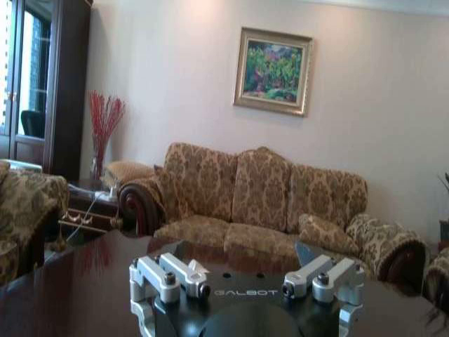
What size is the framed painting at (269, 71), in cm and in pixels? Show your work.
True size ≈ 76.4 cm
Edges: (238, 68), (308, 75)
Size in pixels = √((308 − 238)² + (75 − 68)²) = 70 px
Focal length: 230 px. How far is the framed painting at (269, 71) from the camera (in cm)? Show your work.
Depth = focal length × true size ÷ size in pixels = 230 × 76.4 ÷ 70 = 251.0 cm
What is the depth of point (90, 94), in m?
2.452
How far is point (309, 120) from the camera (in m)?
2.481
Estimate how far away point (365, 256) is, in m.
1.683
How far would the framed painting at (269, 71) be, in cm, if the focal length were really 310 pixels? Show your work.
Depth = focal length × true size ÷ size in pixels = 310 × 76.4 ÷ 70 = 338.3 cm
